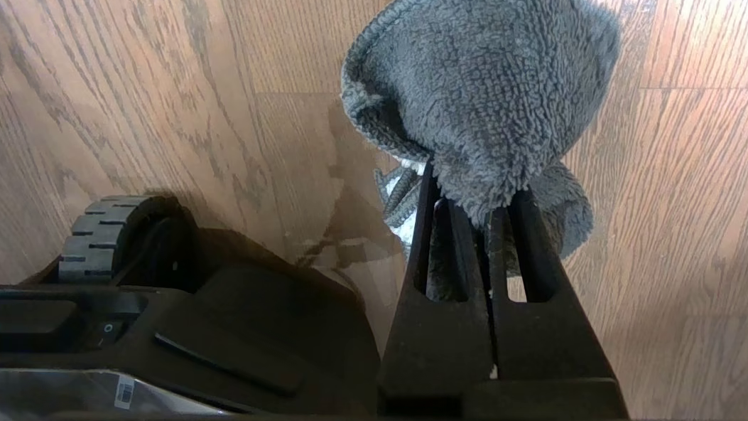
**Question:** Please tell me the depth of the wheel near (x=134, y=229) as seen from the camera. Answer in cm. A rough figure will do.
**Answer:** 44cm.

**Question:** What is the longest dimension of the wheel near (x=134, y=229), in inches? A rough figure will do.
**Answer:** 5in.

